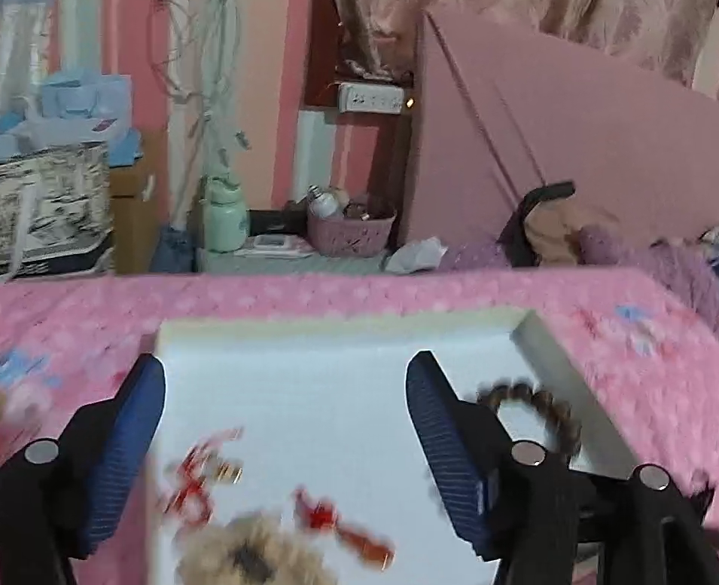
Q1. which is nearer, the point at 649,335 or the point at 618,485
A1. The point at 618,485

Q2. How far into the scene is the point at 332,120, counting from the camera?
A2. About 39.8 inches

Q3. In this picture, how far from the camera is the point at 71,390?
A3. About 11.0 inches

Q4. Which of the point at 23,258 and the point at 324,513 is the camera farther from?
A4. The point at 23,258

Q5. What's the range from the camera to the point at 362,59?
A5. About 37.1 inches

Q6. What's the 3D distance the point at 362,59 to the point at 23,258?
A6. About 31.3 inches

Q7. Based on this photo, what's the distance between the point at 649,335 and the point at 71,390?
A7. About 22.7 inches

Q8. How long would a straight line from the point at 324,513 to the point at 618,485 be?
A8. About 8.7 inches

